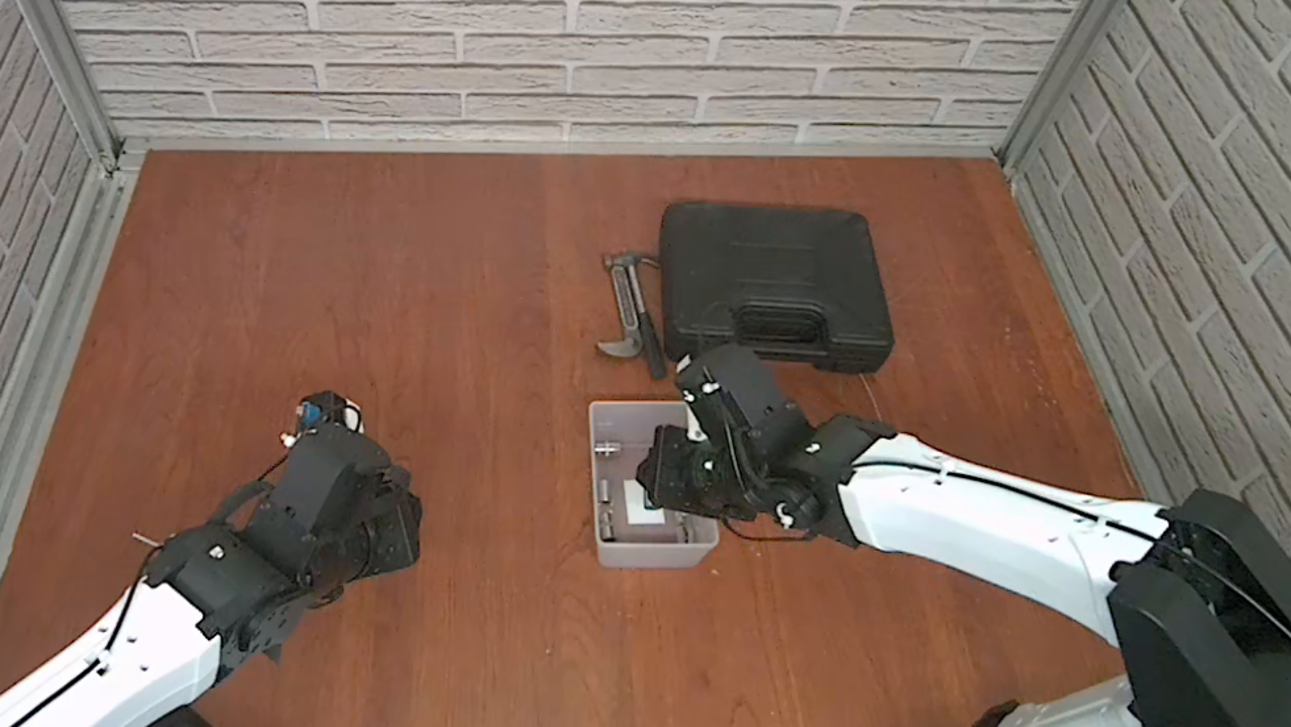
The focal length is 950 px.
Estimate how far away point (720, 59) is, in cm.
116.9
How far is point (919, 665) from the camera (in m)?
0.842
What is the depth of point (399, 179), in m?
1.200
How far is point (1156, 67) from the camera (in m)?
1.007
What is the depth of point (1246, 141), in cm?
87.3
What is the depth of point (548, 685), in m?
0.829
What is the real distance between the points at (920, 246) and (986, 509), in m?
0.646
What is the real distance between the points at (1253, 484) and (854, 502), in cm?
52.6
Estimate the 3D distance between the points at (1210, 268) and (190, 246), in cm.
108.5
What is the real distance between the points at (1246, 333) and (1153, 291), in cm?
12.7
